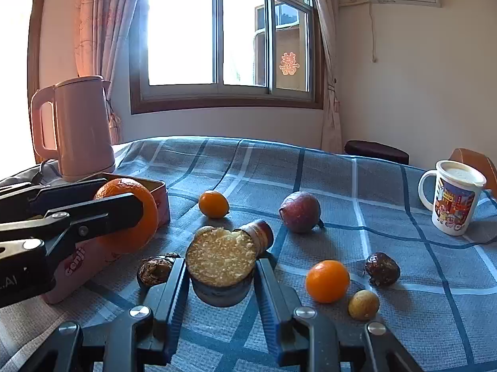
Is the purple round fruit at (299, 211)'s width under 0.02 meters?

no

I need to know which of the purple round fruit at (299, 211) and the dark wrinkled fruit at (383, 272) is farther from the camera. Use a full sentence.

Comparing the purple round fruit at (299, 211) with the dark wrinkled fruit at (383, 272), the object at greater depth is the purple round fruit.

